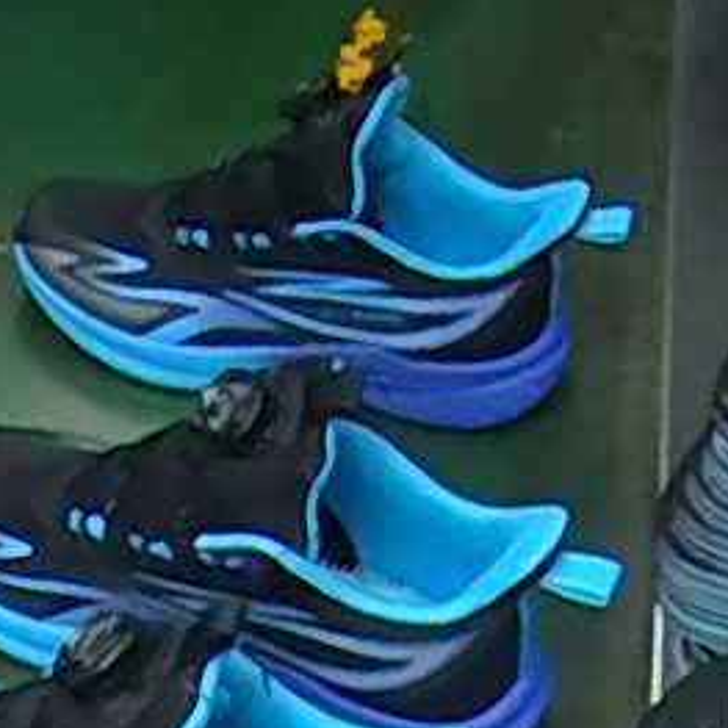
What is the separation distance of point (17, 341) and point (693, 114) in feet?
2.374

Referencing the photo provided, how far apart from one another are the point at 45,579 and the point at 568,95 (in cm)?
39.3

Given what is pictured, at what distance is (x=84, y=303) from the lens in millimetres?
701

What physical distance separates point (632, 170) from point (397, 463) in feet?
1.062

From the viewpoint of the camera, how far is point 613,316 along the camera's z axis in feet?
2.559

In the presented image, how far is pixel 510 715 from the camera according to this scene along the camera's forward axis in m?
0.560

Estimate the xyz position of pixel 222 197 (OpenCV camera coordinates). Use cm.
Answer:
(-6.1, -7.1, 67.5)

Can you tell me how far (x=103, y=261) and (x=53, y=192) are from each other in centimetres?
4.7

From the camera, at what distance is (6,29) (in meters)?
0.900

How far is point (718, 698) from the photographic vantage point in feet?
1.608

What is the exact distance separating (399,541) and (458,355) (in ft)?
0.361

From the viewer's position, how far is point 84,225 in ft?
2.288

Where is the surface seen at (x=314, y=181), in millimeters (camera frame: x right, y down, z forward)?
(-20, -73, 628)

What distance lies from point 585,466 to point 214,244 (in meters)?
0.186

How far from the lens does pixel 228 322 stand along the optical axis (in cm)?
68.2

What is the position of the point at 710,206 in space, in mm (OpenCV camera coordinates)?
(298, -136, 1369)

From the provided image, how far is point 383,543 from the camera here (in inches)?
23.62

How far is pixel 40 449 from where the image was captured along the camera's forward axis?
2.008ft
